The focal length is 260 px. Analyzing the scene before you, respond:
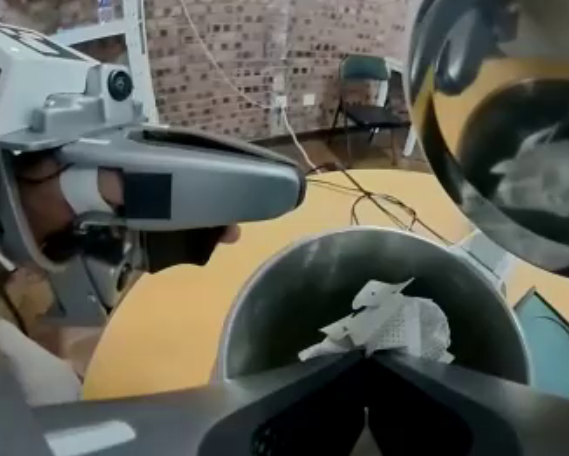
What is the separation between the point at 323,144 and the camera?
2237 millimetres

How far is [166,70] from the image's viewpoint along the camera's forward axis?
5.211 feet

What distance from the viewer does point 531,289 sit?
0.246 metres

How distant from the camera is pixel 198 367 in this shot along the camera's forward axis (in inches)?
11.95

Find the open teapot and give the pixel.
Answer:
(264,297)

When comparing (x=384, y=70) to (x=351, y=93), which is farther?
(x=351, y=93)

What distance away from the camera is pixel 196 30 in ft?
4.850

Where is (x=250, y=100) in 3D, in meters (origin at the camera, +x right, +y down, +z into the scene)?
(-0.289, -0.934, 1.923)

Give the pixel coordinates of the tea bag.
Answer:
[386, 318]

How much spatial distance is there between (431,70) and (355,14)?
2301 mm

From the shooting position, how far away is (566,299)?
0.295 metres

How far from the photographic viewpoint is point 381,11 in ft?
5.565

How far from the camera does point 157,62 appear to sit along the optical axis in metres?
1.532

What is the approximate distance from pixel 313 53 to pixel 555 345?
220.7 cm

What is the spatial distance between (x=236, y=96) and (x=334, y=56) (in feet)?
2.732

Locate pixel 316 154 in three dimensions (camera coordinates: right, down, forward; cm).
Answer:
(24.4, -59.7, 211.3)

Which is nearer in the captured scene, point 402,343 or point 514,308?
point 402,343

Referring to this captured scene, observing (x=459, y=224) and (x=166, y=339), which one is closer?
(x=166, y=339)

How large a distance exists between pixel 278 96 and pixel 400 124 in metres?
0.967
